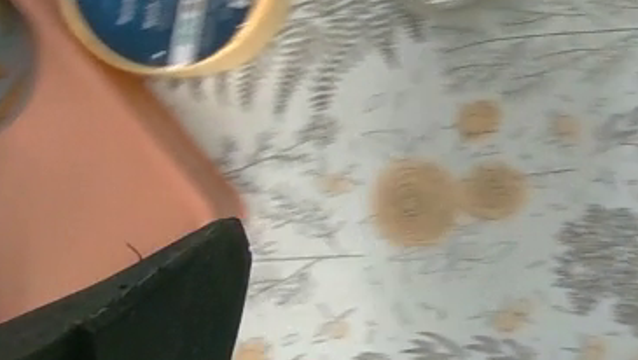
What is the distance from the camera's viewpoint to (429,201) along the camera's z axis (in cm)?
39.4

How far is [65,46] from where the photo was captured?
38.7 centimetres

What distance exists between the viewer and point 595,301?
1.245ft

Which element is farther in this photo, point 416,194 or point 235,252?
point 416,194

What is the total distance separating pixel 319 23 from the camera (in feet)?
1.32

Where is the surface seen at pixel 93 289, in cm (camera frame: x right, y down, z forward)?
(-3.0, 1.5, 11.2)

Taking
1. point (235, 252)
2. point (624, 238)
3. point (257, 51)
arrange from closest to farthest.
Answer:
point (235, 252)
point (624, 238)
point (257, 51)

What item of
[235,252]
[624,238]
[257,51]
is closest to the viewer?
[235,252]

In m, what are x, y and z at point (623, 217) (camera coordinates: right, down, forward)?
(0.158, 0.020, 0.375)

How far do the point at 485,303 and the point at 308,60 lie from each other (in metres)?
0.16

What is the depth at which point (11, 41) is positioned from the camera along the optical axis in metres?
0.39

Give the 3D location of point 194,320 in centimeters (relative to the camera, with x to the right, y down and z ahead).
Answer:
(-1.9, 2.2, 12.6)

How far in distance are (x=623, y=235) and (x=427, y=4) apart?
0.514 ft

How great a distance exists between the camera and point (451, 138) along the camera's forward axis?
1.280ft

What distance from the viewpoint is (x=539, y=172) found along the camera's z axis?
38.2 cm

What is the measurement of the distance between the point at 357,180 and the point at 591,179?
4.83 inches

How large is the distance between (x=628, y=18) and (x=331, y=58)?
6.19 inches

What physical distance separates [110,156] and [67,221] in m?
0.04

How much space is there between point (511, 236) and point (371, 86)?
0.11m

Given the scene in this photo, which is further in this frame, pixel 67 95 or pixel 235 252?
pixel 67 95

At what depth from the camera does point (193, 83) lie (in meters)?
0.41

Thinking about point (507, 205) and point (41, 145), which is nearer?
point (507, 205)

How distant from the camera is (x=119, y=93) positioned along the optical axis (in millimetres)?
388
